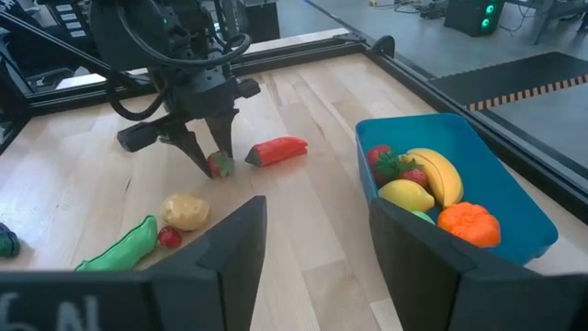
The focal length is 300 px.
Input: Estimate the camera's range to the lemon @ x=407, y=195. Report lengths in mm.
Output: 298 mm
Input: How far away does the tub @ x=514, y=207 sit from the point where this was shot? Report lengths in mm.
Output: 258 mm
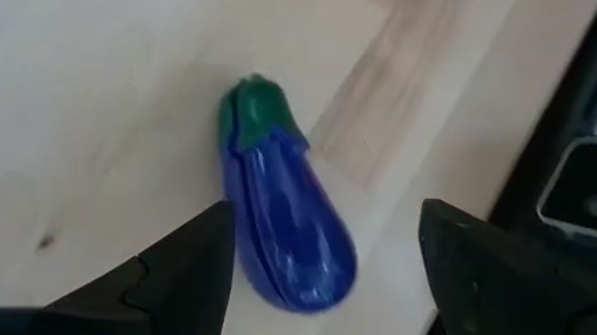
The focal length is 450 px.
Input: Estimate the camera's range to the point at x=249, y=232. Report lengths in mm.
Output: 130 mm
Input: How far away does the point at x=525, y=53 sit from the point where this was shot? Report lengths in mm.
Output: 208 mm
